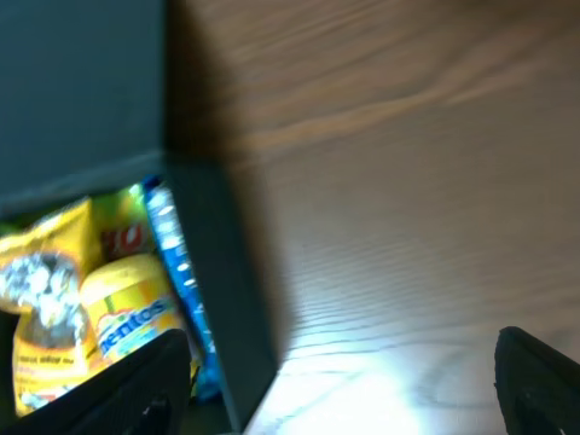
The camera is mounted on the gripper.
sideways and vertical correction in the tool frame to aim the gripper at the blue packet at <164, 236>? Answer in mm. The alignment correction needed for the blue packet at <164, 236> in gripper coordinates is 122 mm left and 56 mm down.
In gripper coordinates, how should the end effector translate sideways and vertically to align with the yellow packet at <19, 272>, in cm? Aligning the claw with the yellow packet at <19, 272> in the tool frame takes 22.5 cm left and 7.9 cm down.
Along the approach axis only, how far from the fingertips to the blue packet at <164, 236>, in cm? The forward distance from the fingertips along the gripper's axis to the blue packet at <164, 236> is 17.2 cm.
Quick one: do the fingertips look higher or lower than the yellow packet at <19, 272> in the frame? The fingertips are lower in the frame.
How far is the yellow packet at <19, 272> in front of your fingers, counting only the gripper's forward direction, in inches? The remaining forward travel before the fingers are even with the yellow packet at <19, 272> is 6.3 in.
